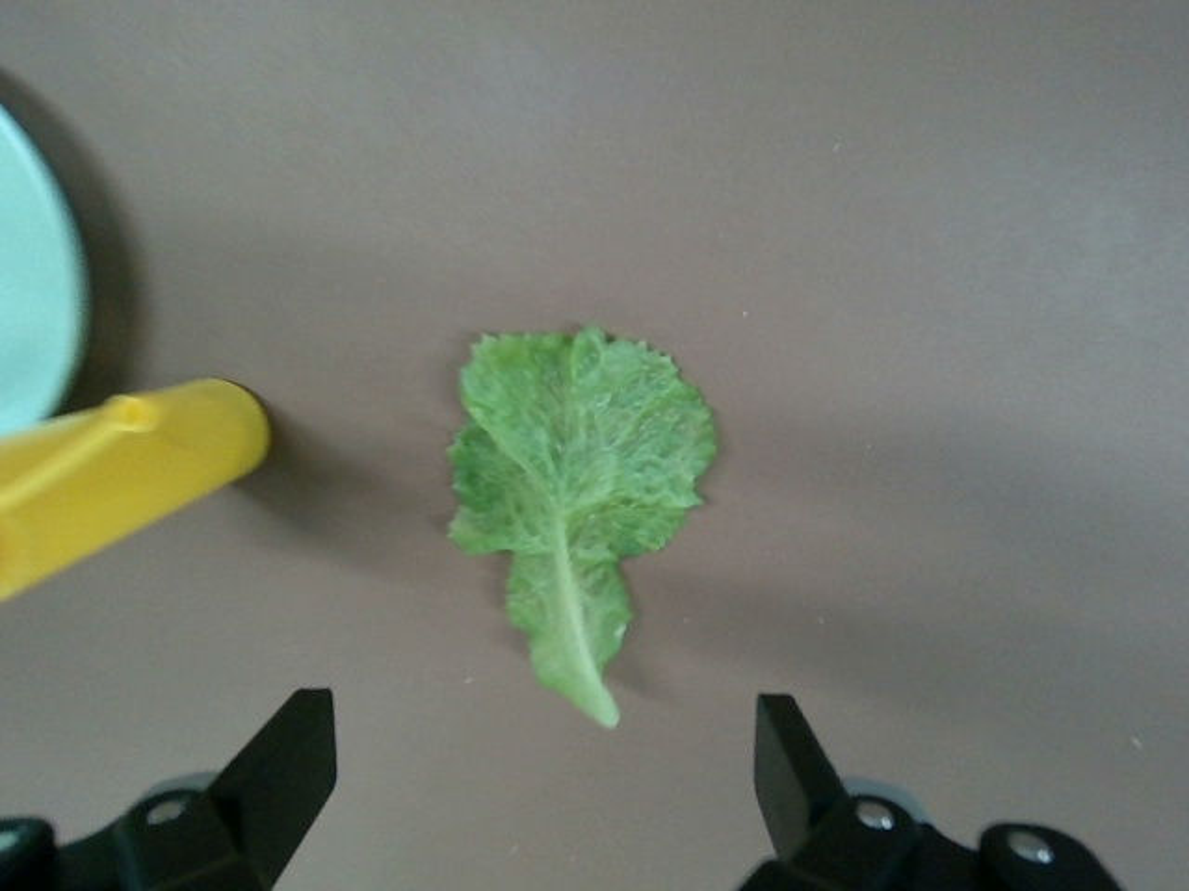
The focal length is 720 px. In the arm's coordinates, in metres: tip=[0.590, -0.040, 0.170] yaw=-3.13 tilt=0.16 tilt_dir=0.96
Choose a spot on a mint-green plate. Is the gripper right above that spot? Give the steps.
Mint-green plate: pixel (43, 273)
Spot straight below the gripper: (602, 502)
Offset right in the image: about -0.248 m
Offset up in the image: about 0.099 m
Image right, in the arm's axes = (cos(yaw), sin(yaw)) = (cos(-3.13), sin(-3.13)) = (-1.000, -0.012)
Image up, in the arm's axes = (-sin(yaw), cos(yaw)) = (0.012, -1.000)
Move = offset right * image right + offset up * image up = -0.248 * (-1.000, -0.012) + 0.099 * (0.012, -1.000) = (0.249, -0.096) m
New position = tip + move = (0.590, -0.040) + (0.249, -0.096) = (0.839, -0.136) m
Distance to move = sqrt(0.249^2 + (-0.096)^2) = 0.267 m
Lined up (within 0.02 m)? 0.267 >= 0.02, so no
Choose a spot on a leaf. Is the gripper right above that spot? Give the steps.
Leaf: pixel (584, 446)
Spot straight below the gripper: (602, 502)
Offset right in the image: about -0.008 m
Offset up in the image: about 0.024 m
Image right, in the arm's axes = (cos(yaw), sin(yaw)) = (cos(-3.13), sin(-3.13)) = (-1.000, -0.012)
Image up, in the arm's axes = (-sin(yaw), cos(yaw)) = (0.012, -1.000)
Move = offset right * image right + offset up * image up = -0.008 * (-1.000, -0.012) + 0.024 * (0.012, -1.000) = (0.008, -0.024) m
New position = tip + move = (0.590, -0.040) + (0.008, -0.024) = (0.598, -0.064) m
Distance to move = sqrt(0.008^2 + (-0.024)^2) = 0.025 m
Lined up (within 0.02 m)? 0.025 >= 0.02, so no
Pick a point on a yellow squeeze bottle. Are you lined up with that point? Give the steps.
Yellow squeeze bottle: pixel (88, 477)
Spot straight below the gripper: (602, 502)
Offset right in the image: about -0.156 m
Offset up in the image: about 0.036 m
Image right, in the arm's axes = (cos(yaw), sin(yaw)) = (cos(-3.13), sin(-3.13)) = (-1.000, -0.012)
Image up, in the arm's axes = (-sin(yaw), cos(yaw)) = (0.012, -1.000)
Move = offset right * image right + offset up * image up = -0.156 * (-1.000, -0.012) + 0.036 * (0.012, -1.000) = (0.156, -0.034) m
New position = tip + move = (0.590, -0.040) + (0.156, -0.034) = (0.746, -0.074) m
Distance to move = sqrt(0.156^2 + (-0.034)^2) = 0.160 m
Lined up (within 0.02 m)? 0.160 >= 0.02, so no
